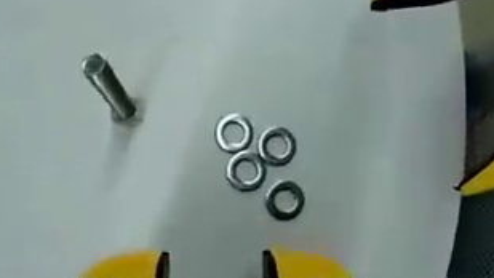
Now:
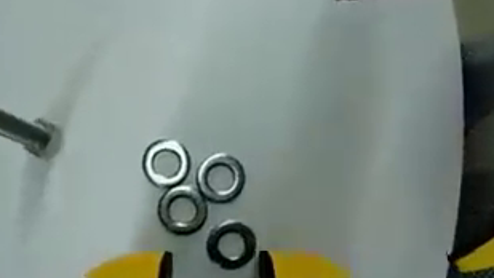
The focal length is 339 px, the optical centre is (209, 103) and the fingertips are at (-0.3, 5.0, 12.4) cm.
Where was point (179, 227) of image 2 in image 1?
[244, 185]
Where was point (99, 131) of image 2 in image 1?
[177, 106]
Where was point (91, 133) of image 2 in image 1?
[167, 111]
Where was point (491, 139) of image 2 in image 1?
[489, 131]
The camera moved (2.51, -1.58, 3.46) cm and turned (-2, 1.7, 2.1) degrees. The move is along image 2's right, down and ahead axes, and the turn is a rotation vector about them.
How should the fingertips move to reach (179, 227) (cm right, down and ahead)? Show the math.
In image 1: (244, 185)
Lens distortion: small
Corrected for the turn = (244, 185) rotated by (2, -1.7, -2.1) degrees = (236, 171)
Shift in x = 236 - 179 = 57 px
Pixels from centre = 236 - 209 = 27 px
Depth = (focal length * move right - pixels from centre * move ahead) / shift = (339 * 2.51 - 27 * 3.46) / 57 = (850.89 - 93.42) / 57 = 757.47 / 57 = 13.3 cm
Right of the camera ≈ -1.2 cm
Down from the camera ≈ 5.1 cm
Offset = (right, down, depth) - fingertips = (-1.2, 5.1, 13.3) - (-0.3, 5.0, 12.4) = (-0.9, 0.1, 0.9) cm
Between the fingers? maybe
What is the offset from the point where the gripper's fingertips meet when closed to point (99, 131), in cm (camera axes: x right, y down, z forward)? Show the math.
In image 1: (177, 106)
Lens distortion: small
Corrected for the turn = (177, 106) rotated by (2, -1.7, -2.1) degrees = (167, 96)
Shift in x = 167 - 99 = 68 px
Pixels from centre = 167 - 209 = -42 px
Depth = (focal length * move right - pixels from centre * move ahead) / shift = (339 * 2.51 - (-42) * 3.46) / 68 = (850.89 - (-145.32)) / 68 = 996.21 / 68 = 14.7 cm
Right of the camera ≈ -4.9 cm
Down from the camera ≈ 1.3 cm
Offset = (right, down, depth) - fingertips = (-4.9, 1.3, 14.7) - (-0.3, 5.0, 12.4) = (-4.6, -3.7, 2.3) cm
Between the fingers? no
